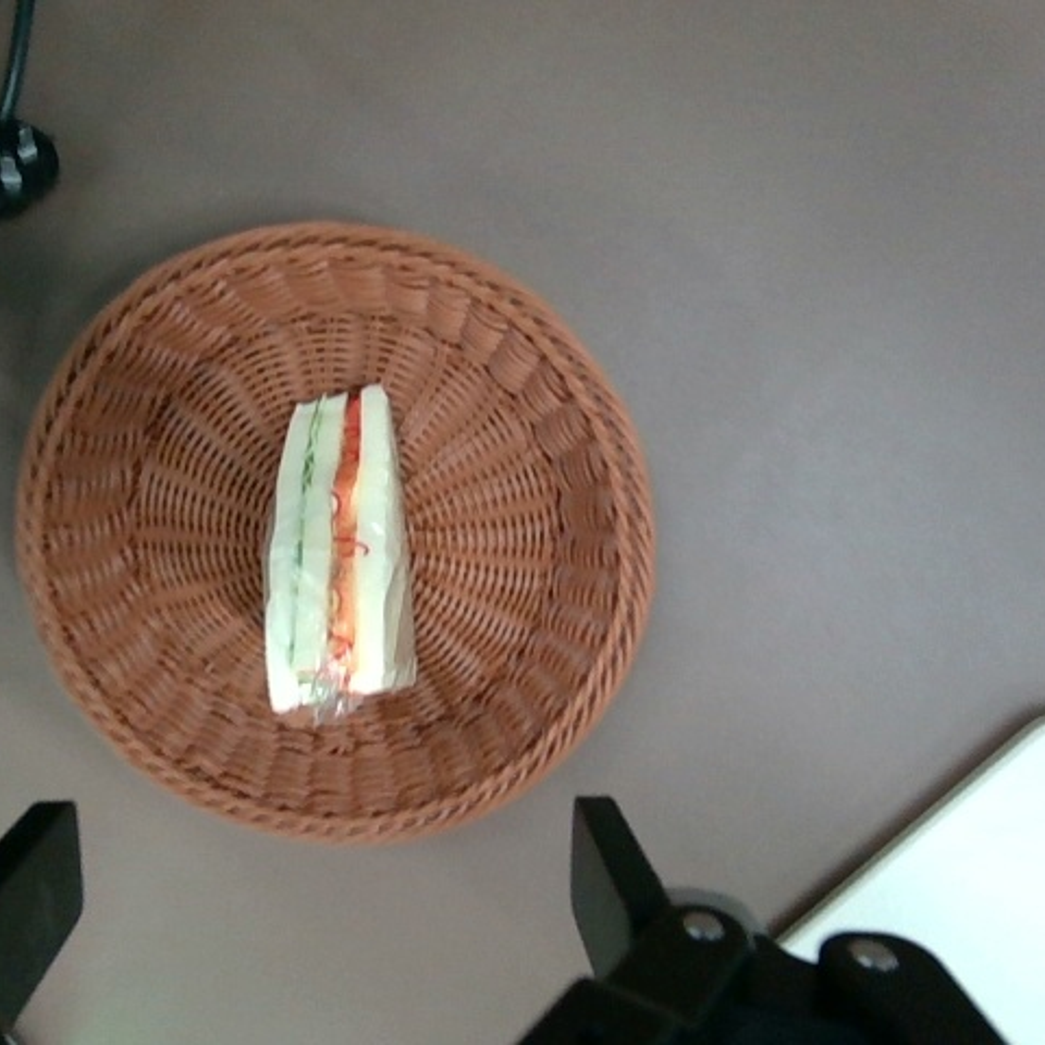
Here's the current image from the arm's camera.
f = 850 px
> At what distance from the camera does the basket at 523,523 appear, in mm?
About 420 millimetres from the camera.
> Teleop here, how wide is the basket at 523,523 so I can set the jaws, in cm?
About 29.0 centimetres.
